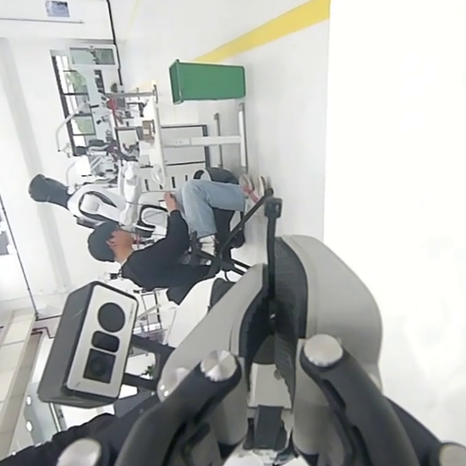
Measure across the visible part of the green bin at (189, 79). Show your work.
Real span: about 49.4 cm
Edges: (170, 82), (244, 77)
Apparent span = sqrt((244 - 170)^2 + (82 - 77)^2) = 74 px
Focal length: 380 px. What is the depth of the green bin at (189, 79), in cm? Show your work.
Depth = focal length * real span / apparent span = 380 * 49.4 / 74 = 253.7 cm
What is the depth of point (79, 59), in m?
5.75
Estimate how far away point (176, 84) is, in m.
2.43
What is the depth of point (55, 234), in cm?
622.1
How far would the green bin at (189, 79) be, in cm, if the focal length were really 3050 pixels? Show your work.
Depth = focal length * real span / apparent span = 3050 * 49.4 / 74 = 2036.1 cm
